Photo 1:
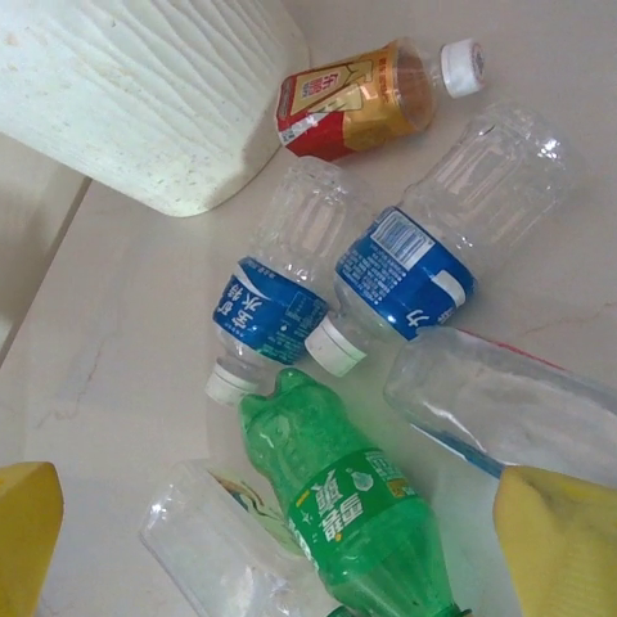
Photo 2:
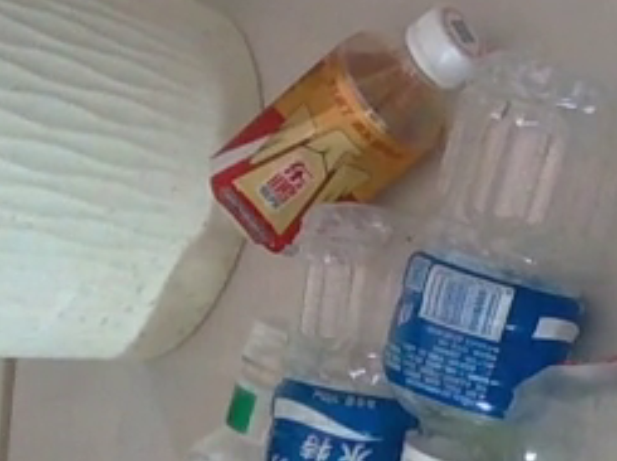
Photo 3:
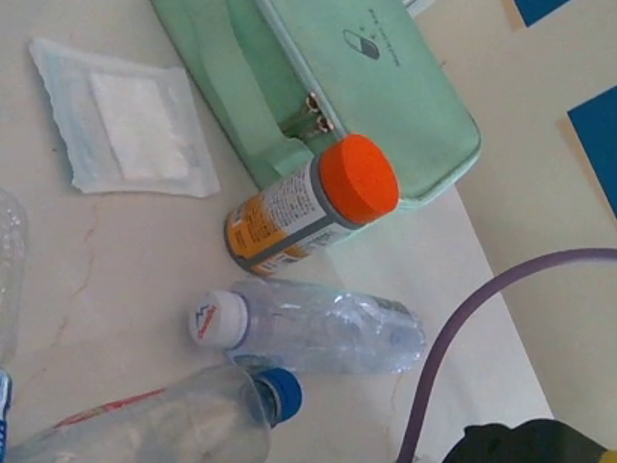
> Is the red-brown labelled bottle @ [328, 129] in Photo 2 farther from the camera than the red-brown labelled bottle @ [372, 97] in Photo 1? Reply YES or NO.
YES
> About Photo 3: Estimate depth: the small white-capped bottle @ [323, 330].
~35.2 centimetres
